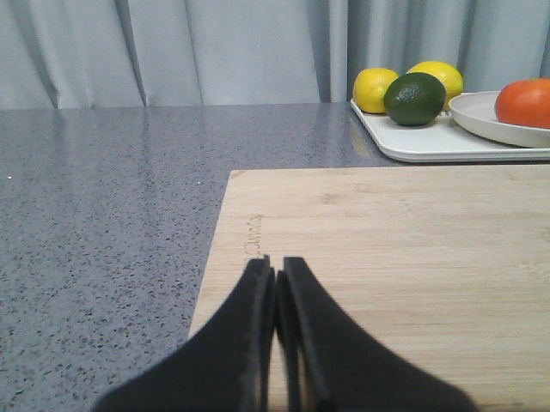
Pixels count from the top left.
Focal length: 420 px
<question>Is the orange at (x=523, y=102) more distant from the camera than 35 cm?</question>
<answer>yep</answer>
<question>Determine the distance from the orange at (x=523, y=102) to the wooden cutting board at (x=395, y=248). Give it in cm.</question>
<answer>The estimated distance from the wooden cutting board at (x=395, y=248) to the orange at (x=523, y=102) is 31.4 cm.</answer>
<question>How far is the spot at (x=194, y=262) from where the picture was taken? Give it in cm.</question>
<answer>Relative to the camera, the spot at (x=194, y=262) sits at a depth of 27.4 cm.</answer>
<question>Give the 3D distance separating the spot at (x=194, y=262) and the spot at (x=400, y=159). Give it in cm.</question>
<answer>distance from the spot at (x=194, y=262) to the spot at (x=400, y=159) is roughly 24.5 cm</answer>
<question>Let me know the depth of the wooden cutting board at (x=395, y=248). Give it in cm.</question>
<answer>The camera sees the wooden cutting board at (x=395, y=248) at a depth of 25.6 cm.</answer>
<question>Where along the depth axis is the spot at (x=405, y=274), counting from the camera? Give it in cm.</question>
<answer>The range from the camera to the spot at (x=405, y=274) is 23.2 cm.</answer>
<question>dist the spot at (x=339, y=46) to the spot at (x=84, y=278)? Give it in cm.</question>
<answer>The distance of the spot at (x=339, y=46) from the spot at (x=84, y=278) is about 53.1 cm.</answer>
